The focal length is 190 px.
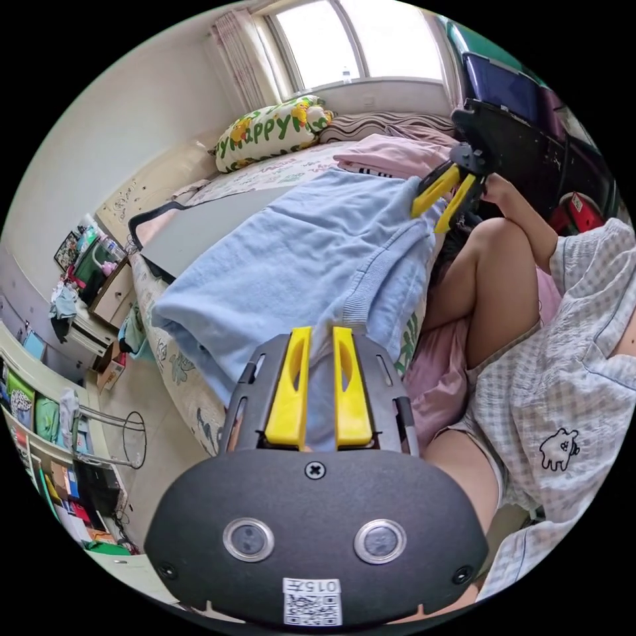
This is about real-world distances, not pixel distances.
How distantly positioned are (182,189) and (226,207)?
128.7cm

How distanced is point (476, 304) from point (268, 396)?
469mm

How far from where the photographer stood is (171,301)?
0.659 ft

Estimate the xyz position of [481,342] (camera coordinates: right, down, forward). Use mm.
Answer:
(336, 37, 297)

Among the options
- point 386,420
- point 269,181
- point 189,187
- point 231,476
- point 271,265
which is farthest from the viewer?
point 189,187

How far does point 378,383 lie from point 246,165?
199.6cm

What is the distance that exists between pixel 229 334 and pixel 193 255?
40.3 cm

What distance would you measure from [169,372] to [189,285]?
179mm

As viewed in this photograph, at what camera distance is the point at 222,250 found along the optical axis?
0.830ft

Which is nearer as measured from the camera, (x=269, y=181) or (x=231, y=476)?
(x=231, y=476)

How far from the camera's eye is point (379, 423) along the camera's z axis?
6.4 centimetres

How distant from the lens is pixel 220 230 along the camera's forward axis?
1.467 feet

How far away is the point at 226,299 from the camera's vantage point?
0.702 ft

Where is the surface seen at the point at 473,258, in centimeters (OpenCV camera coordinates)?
(33.8, -14.5, 31.0)

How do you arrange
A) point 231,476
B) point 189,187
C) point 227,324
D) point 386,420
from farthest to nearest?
point 189,187 → point 227,324 → point 386,420 → point 231,476

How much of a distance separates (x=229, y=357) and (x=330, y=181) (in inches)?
17.67

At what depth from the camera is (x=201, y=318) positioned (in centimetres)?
19.2

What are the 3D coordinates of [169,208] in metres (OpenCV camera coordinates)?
(-1.229, -0.948, 1.041)

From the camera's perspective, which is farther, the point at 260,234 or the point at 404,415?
the point at 260,234

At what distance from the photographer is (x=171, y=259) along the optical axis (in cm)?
48.4

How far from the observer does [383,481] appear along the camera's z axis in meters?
0.041

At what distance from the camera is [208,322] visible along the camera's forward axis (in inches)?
7.50

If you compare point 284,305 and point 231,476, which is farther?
point 284,305
